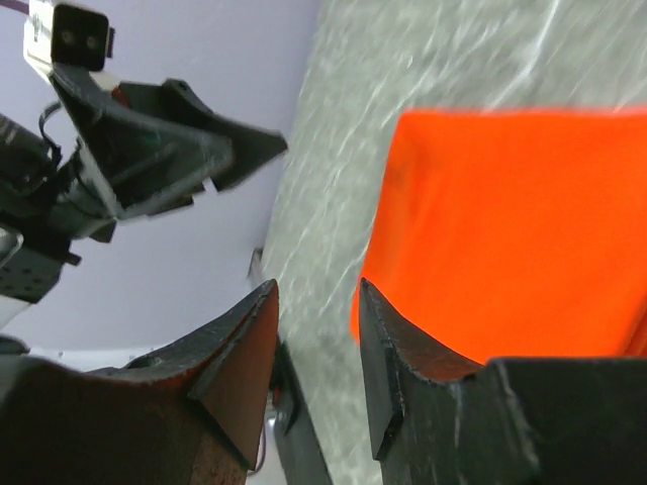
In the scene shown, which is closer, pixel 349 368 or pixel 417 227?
pixel 417 227

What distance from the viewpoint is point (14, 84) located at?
22.69 inches

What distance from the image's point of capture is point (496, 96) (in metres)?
0.268

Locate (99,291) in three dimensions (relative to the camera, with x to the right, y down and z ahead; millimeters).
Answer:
(-463, 101, 784)

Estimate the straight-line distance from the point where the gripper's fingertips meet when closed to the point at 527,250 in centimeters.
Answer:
13.0

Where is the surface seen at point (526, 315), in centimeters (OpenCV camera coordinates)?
(10.3, 4.0, 21.0)

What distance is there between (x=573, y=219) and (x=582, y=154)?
3.3cm

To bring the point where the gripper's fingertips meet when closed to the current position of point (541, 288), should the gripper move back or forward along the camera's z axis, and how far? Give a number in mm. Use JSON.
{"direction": "forward", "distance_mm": 55}

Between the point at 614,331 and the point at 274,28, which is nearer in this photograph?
the point at 614,331

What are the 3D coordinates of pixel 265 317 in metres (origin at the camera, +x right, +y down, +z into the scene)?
(-0.020, 0.024, 0.121)

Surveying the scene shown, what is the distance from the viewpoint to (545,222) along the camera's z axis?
208 mm

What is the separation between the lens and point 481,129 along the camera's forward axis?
0.258 metres

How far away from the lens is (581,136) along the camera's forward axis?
0.198m

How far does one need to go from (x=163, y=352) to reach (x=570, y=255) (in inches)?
7.40

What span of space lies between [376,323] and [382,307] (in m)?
0.013

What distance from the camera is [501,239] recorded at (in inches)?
9.11

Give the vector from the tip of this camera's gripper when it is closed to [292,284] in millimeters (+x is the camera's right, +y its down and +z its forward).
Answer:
(-56, 50, 470)

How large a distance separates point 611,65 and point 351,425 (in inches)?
14.71

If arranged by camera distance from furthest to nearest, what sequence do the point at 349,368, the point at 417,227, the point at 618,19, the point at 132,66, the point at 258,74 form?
the point at 258,74 > the point at 132,66 > the point at 349,368 > the point at 417,227 > the point at 618,19

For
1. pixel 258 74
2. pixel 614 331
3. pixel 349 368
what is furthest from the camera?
pixel 258 74

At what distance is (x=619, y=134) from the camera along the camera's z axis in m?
0.181

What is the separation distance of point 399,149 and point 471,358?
17.4 cm

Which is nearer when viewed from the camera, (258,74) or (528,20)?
(528,20)

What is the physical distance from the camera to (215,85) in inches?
26.22

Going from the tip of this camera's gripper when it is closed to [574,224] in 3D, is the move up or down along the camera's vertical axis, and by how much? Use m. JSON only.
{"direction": "up", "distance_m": 0.026}

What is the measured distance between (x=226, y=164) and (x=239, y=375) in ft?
0.557

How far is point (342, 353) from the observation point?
44.5cm
